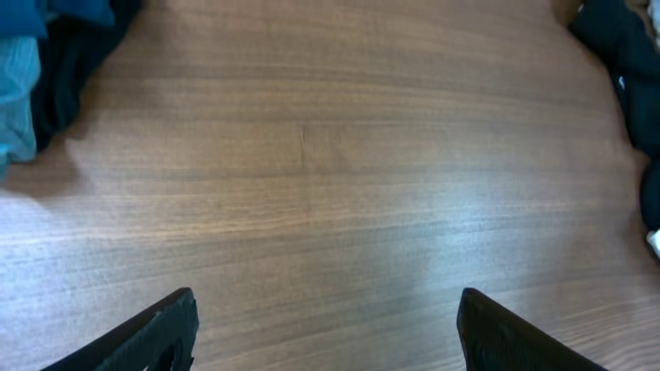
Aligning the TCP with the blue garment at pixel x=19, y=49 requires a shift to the left.
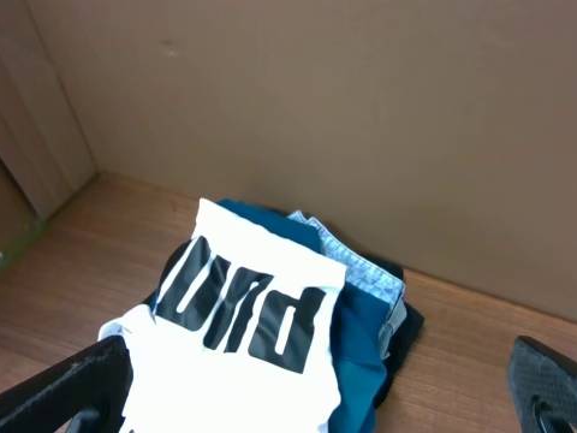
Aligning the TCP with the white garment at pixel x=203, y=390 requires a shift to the left.
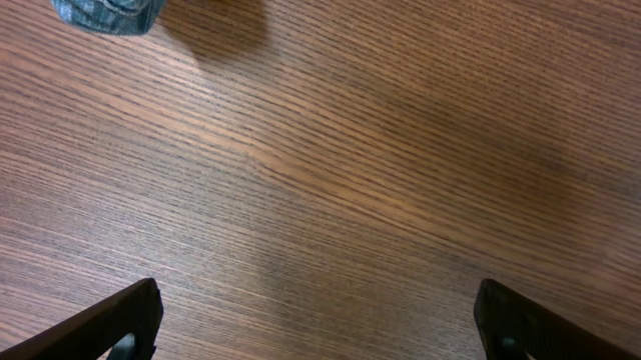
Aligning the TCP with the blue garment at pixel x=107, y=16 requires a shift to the left.
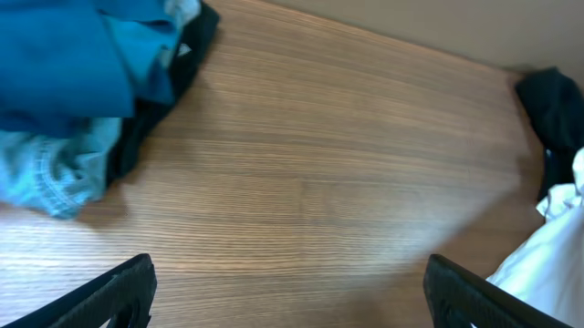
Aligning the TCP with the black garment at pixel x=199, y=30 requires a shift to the left.
